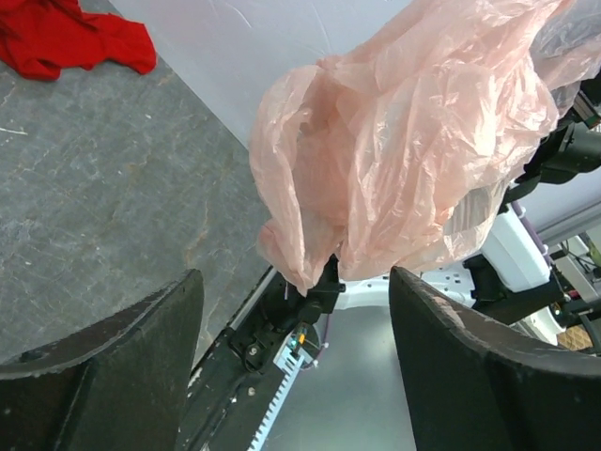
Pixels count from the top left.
[request] closest to cam between the spot at (162, 158) and the spot at (469, 408)?
[reply] The closer one is the spot at (469, 408).
[request] How far is the spot at (598, 290) from where the picture was taken, in cm?
[reply] It's 84.4 cm away.
[request] how about the spot at (205, 363), is it farther than 20 cm from the camera
Answer yes or no.
[reply] Yes
[request] What's the z-distance of the spot at (82, 54) from the camera, in cm?
[reply] The camera is 62.9 cm from the spot at (82, 54).
[request] If I'm looking through this camera, how far away is the spot at (560, 81), in cm?
[reply] The depth is 24.2 cm.
[request] How far is the spot at (162, 158) from the spot at (205, 363), in cm?
[reply] 33.4 cm
